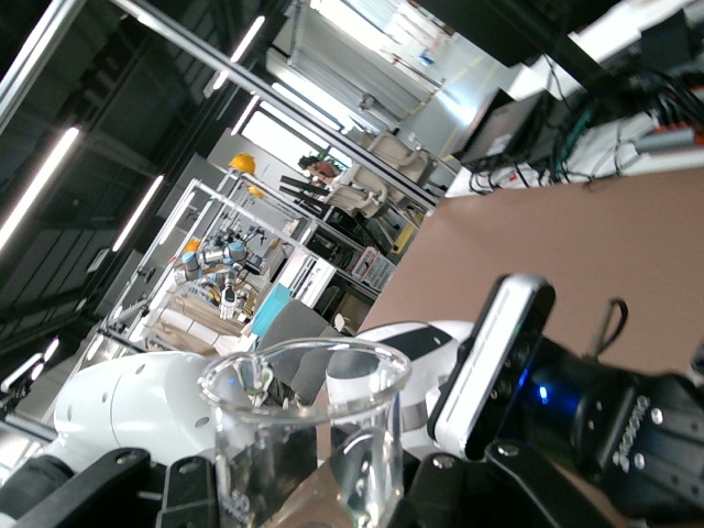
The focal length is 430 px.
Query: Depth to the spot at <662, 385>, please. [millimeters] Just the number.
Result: 243
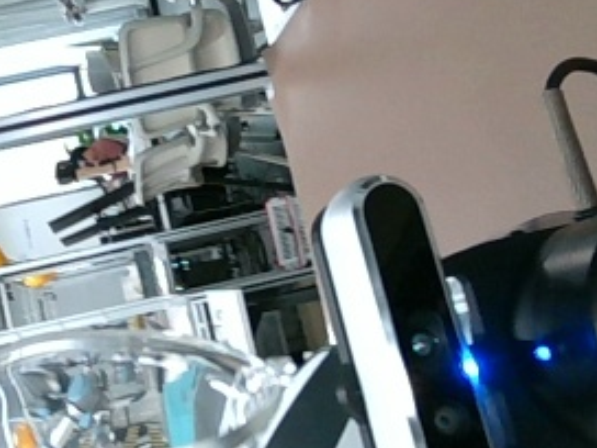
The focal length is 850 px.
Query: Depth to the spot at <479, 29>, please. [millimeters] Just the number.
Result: 684
